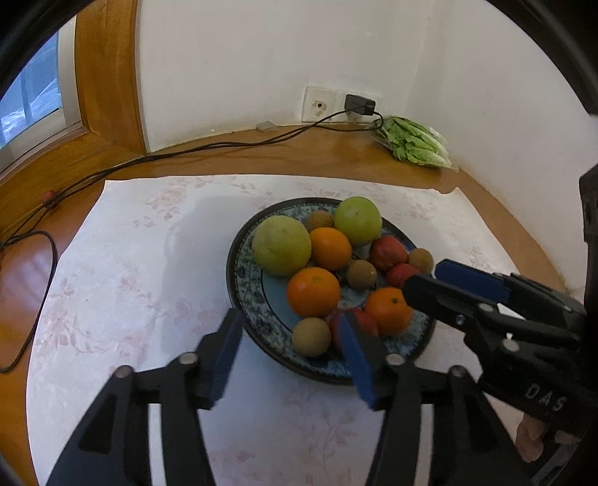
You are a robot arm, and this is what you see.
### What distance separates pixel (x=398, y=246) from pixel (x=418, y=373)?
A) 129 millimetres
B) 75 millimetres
A)

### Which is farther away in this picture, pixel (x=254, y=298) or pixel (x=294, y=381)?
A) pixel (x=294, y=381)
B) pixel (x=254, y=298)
B)

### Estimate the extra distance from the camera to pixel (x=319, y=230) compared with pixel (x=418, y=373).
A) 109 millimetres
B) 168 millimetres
A)

